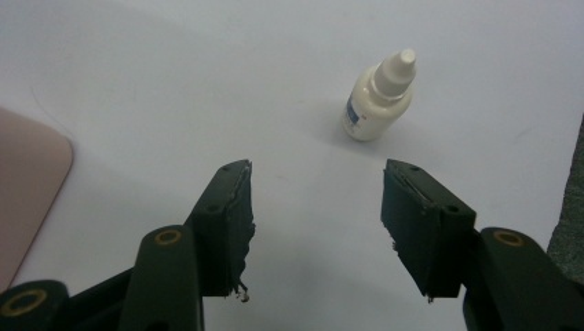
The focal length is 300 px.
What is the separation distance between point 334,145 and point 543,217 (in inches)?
5.70

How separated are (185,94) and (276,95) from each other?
0.065 meters

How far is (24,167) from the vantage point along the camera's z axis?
17.0cm

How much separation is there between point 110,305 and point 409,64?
0.130 meters

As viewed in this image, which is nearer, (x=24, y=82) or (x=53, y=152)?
(x=53, y=152)

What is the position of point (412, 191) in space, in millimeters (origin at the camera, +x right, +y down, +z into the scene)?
(34, 7, 84)

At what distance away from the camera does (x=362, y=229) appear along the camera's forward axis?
0.643 ft

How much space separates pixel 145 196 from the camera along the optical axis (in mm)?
202

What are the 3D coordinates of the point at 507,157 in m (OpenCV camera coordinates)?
(0.147, -0.005, 0.202)

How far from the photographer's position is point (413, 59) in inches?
4.91

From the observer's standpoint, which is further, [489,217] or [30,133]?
[489,217]

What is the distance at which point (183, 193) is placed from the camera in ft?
0.661

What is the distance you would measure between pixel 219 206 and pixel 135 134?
167mm

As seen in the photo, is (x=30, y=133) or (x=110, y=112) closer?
(x=30, y=133)

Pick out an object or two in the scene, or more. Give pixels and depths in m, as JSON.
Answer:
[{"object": "small white dropper bottle", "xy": [378, 101], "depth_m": 0.151}]

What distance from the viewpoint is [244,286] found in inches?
7.52

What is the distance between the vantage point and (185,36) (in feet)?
0.726

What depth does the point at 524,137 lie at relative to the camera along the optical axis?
0.204m
